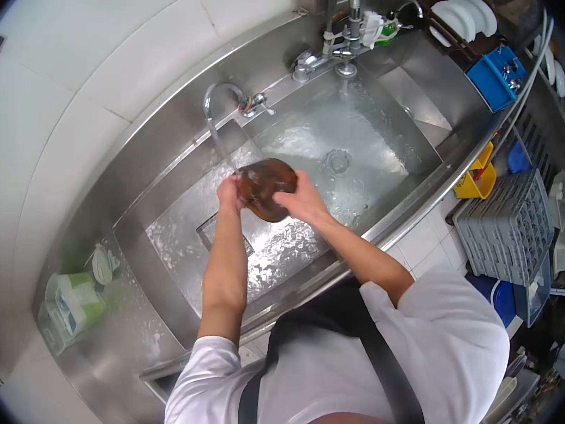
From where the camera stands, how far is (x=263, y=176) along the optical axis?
19.06 inches

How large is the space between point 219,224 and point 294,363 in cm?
33.6

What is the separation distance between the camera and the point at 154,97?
40.2 centimetres

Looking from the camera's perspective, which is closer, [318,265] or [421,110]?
[318,265]

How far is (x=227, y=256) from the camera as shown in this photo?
41.1cm

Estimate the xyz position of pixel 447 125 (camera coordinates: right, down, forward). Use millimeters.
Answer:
(869, -448, 841)

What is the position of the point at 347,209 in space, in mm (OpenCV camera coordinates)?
(205, -7, 669)

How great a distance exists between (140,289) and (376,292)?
73.4cm

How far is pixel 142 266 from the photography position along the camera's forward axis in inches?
30.91

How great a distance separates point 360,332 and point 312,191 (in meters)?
0.288

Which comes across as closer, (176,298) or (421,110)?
(176,298)

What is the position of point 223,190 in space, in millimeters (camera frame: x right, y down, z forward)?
(-154, -56, 554)

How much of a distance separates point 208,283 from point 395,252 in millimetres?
1313

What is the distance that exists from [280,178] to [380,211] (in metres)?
0.384

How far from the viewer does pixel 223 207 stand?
0.510 meters

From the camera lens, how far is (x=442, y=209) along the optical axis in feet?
4.190

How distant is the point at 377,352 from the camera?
179 mm

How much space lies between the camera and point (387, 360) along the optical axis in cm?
16.1

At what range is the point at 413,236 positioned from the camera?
1288mm

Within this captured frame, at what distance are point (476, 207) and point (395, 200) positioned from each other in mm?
952
